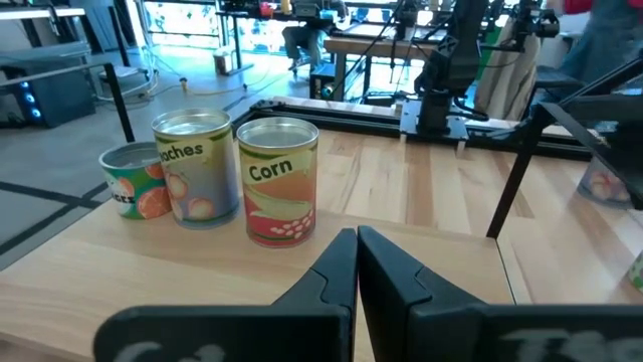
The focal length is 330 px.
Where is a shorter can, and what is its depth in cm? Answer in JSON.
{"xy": [132, 180], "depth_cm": 30.0}
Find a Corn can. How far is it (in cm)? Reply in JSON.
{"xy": [278, 181], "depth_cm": 25.9}
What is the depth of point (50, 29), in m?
3.019
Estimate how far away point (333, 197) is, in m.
0.450
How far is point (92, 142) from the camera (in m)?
2.507
